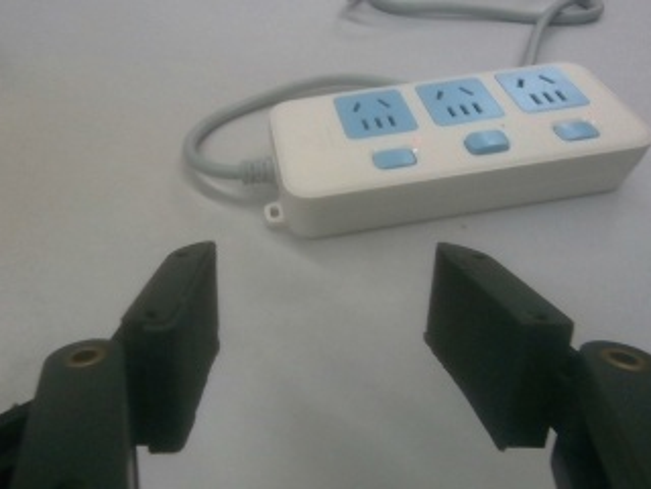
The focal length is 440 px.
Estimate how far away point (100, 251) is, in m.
0.211
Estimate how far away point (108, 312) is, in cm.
19.0
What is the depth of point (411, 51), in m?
0.298
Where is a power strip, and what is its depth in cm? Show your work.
Pixel: (411, 151)
Endpoints: (277, 172), (642, 120)
Apparent size = √((642 − 277)² + (172 − 120)²) = 369 px
Actual size ≈ 16.7 cm
Distance from the camera = focal length × actual size / apparent size = 440 × 16.7 / 369 = 19.9 cm
